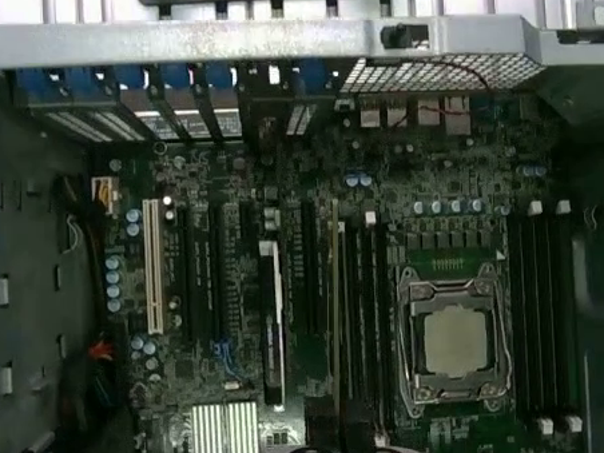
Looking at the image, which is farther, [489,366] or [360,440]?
[489,366]

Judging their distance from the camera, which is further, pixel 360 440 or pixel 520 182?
pixel 520 182

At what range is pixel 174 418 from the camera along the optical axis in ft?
1.148

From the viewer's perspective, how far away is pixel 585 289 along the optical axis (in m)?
0.366

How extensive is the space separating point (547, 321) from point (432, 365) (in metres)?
0.089

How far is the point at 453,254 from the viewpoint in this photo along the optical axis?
1.200ft

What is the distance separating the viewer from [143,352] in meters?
0.347

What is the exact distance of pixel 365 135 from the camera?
36.1cm

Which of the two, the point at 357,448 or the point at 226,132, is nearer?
the point at 357,448

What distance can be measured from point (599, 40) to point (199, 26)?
0.584 feet

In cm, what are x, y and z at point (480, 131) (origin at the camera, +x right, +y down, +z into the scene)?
(12.5, -6.7, 36.9)

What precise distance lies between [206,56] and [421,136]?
0.658ft

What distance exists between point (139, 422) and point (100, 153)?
0.180 m

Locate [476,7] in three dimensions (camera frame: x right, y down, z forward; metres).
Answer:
(0.130, -0.163, 0.389)

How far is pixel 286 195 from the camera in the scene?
35.9cm

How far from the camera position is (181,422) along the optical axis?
1.151 feet

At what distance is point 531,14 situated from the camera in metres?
0.392
